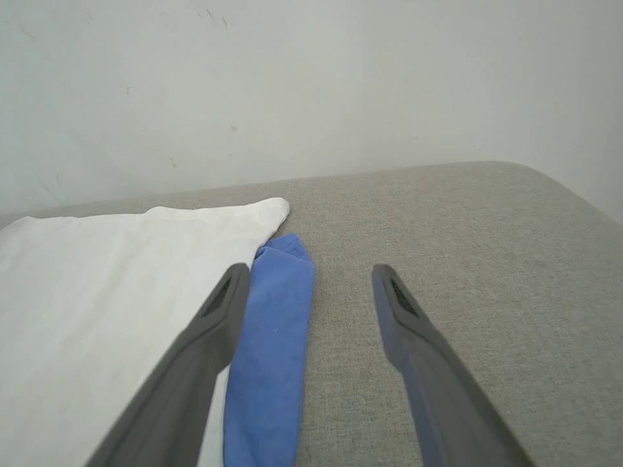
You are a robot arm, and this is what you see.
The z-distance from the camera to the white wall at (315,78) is 50.8 centimetres.
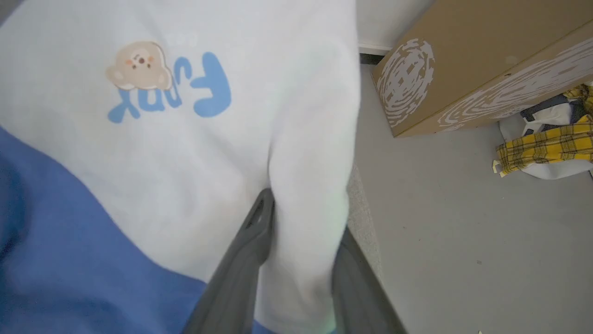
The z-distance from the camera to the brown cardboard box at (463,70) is 46.9 centimetres.
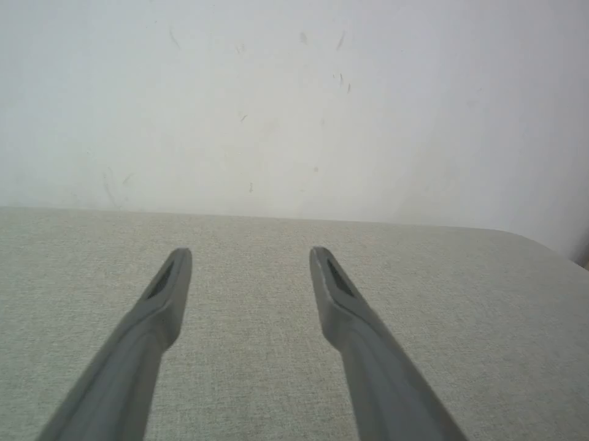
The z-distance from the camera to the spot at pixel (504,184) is 76.4 centimetres.
